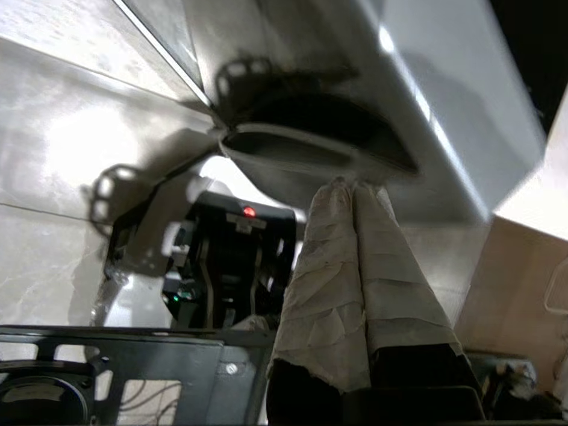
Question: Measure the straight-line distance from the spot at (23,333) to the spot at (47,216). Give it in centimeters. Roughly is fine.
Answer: 81 cm.

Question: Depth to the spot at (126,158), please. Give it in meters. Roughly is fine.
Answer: 1.07 m.

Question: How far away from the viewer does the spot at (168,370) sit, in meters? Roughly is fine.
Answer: 0.41 m.

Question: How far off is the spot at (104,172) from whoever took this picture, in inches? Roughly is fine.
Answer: 42 in.

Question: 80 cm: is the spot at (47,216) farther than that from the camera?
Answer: Yes.

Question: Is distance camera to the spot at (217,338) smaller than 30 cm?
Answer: No.

